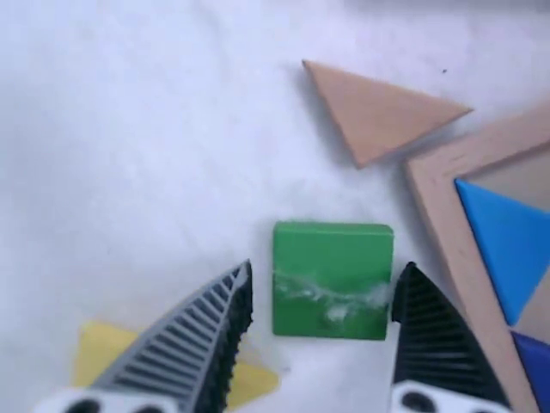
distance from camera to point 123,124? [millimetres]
approx. 124 millimetres

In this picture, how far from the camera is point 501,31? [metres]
approx. 0.107 metres

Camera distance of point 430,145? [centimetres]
approx. 11.5 centimetres

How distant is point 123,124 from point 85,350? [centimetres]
approx. 7.8 centimetres

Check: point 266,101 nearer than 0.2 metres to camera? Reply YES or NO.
YES

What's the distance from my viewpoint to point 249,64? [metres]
approx. 0.116 metres

